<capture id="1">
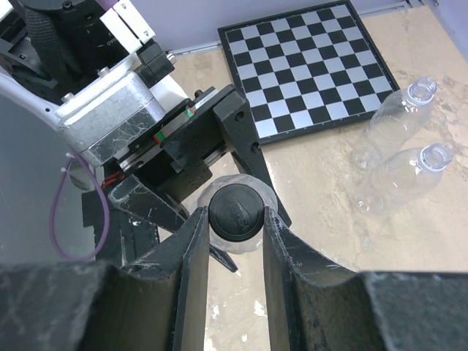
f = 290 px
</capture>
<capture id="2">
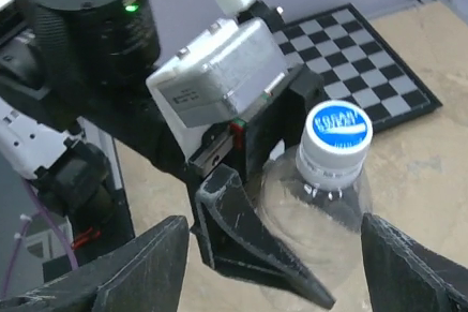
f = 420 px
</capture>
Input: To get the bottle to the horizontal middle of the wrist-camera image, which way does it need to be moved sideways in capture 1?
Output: Left
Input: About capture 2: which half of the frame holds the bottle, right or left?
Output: Right
